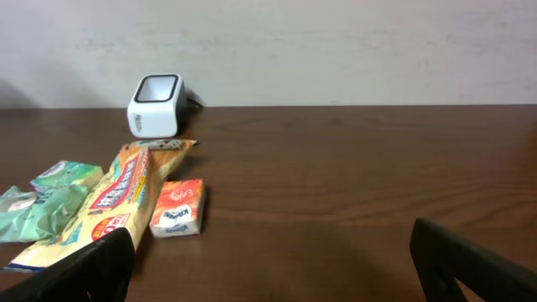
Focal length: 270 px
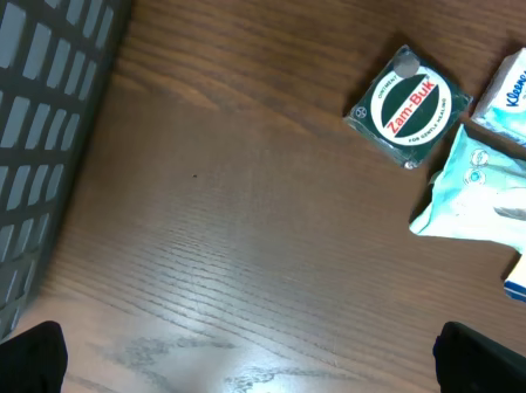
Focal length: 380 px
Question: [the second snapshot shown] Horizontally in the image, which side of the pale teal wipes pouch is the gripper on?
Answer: left

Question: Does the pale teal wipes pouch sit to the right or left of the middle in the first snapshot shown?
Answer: left

